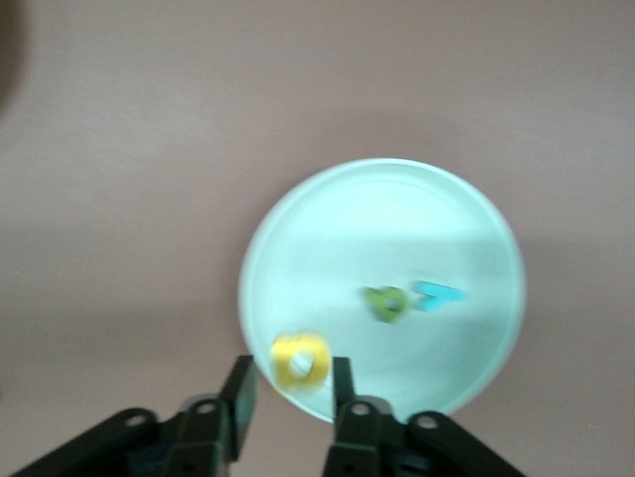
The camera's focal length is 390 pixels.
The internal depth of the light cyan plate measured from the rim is 2.3 cm.
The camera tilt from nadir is 8°.
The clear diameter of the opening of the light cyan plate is 18.7 cm.
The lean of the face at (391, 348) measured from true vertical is 90°.
